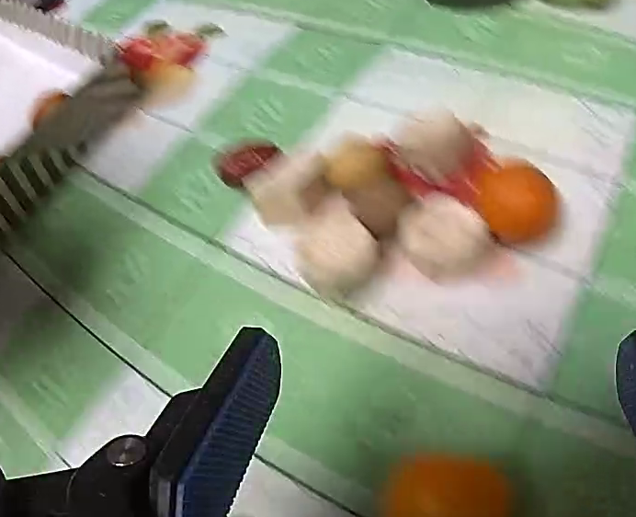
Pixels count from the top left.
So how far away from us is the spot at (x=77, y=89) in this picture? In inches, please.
Approx. 10.2 in
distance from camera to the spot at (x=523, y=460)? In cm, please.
Approx. 15.7 cm
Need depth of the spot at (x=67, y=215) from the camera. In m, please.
Approx. 0.259 m
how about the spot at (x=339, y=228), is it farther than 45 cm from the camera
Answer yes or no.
No
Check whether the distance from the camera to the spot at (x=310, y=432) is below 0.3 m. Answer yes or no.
Yes
